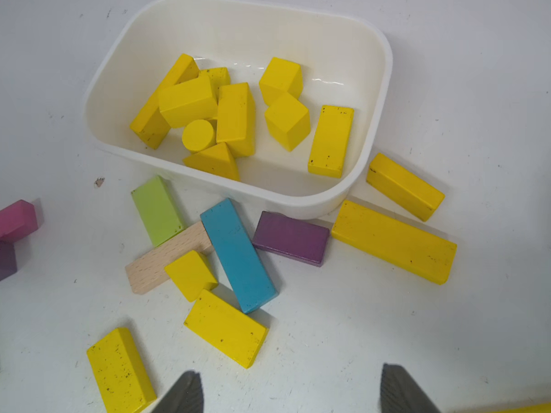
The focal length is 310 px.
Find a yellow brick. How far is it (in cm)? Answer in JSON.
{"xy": [114, 359], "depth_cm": 24.2}
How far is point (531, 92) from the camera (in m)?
0.289
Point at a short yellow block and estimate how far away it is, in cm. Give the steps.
Location: (224, 327)
Opposite edges: (193, 306), (258, 350)
Size in the image = sqrt((258 - 193)^2 + (350 - 306)^2) = 78 px
Physical size ≈ 6.0 cm
Distance from the camera = focal length * physical size / size in the image = 310 * 6.0 / 78 = 23.8 cm
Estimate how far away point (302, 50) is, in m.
0.293
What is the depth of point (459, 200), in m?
0.260
